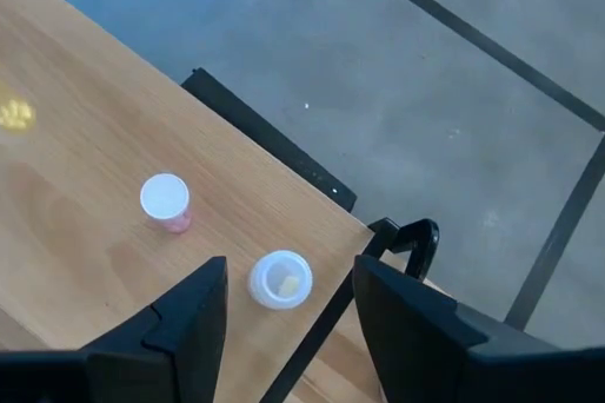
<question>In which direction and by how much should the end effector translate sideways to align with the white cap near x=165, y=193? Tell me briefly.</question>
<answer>Roughly 6.4cm to the left for the white cap near x=165, y=193.</answer>
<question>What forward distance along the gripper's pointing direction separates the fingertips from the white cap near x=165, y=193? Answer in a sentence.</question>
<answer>That'd be 10.3cm.</answer>
